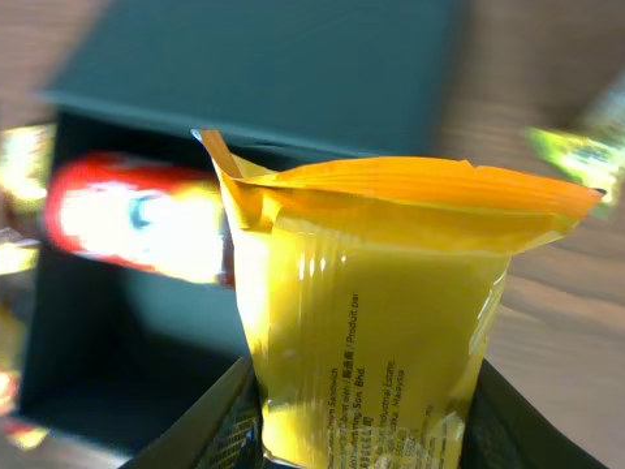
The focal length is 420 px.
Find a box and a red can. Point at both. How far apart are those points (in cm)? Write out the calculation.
Box: pixel (310, 76), depth ≈ 20.7 cm
Red can: pixel (133, 207), depth ≈ 22.4 cm
Offset across the image ≈ 11.5 cm
Depth offset = 22.4 - 20.7 = 1.7 cm
Total distance = sqrt(offset across the image^2 + depth offset^2) = sqrt(11.5^2 + 1.7^2) = 11.6 cm
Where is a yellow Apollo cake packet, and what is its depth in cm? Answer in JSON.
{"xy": [379, 240], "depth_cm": 6.9}
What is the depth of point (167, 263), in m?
0.23
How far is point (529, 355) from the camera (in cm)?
26.2
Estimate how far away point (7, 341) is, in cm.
30.3
